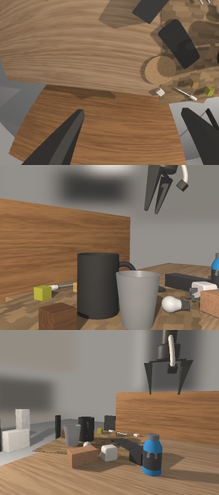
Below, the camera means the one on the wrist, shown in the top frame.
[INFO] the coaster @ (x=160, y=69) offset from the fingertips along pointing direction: 224 millimeters.
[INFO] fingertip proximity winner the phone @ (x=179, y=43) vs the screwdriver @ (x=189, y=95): The phone.
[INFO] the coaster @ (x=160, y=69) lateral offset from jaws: Right 96 millimeters.
